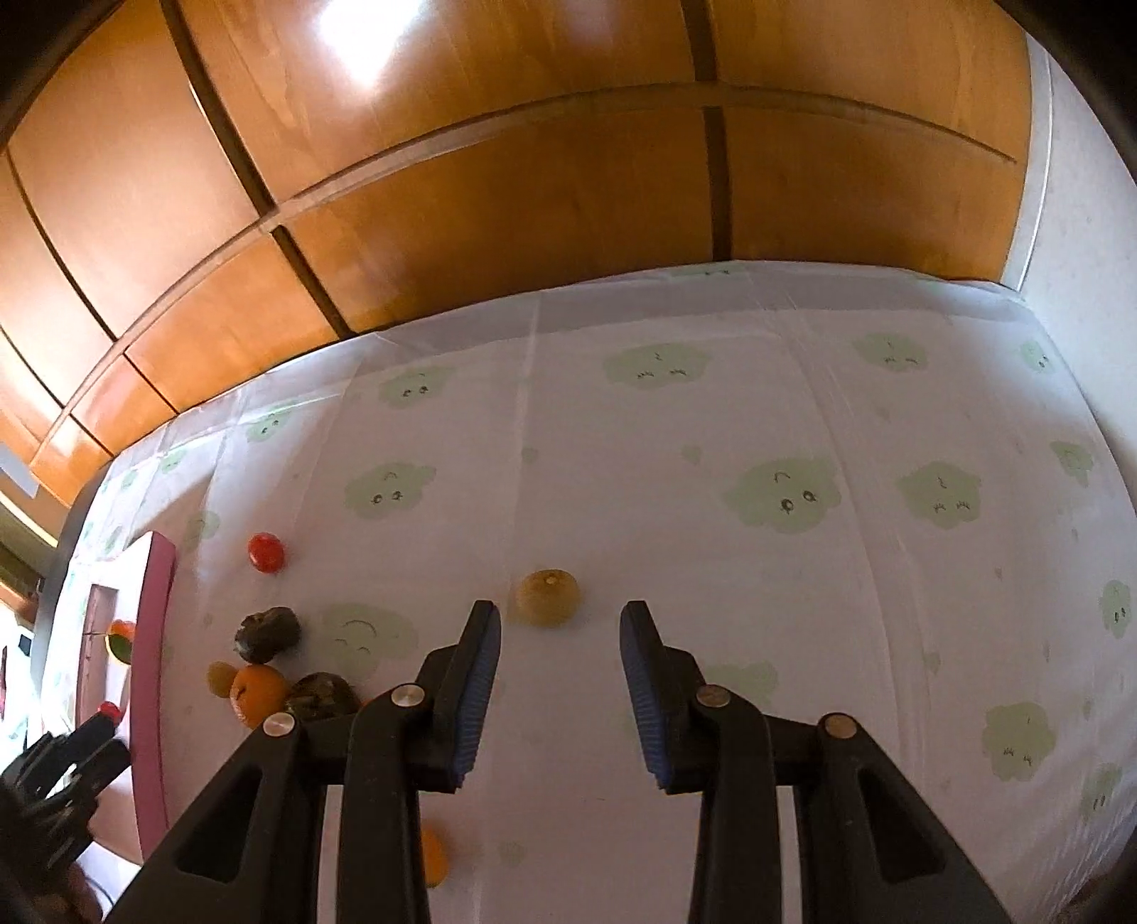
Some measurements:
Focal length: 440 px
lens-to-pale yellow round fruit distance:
18.3 centimetres
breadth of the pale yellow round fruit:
3.0 centimetres
